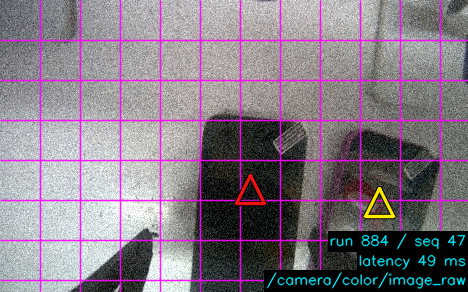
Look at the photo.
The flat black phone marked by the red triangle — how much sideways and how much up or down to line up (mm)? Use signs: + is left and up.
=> -14, 8
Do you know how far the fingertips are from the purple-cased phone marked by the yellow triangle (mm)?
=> 110
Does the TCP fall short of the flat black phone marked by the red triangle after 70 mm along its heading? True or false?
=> false
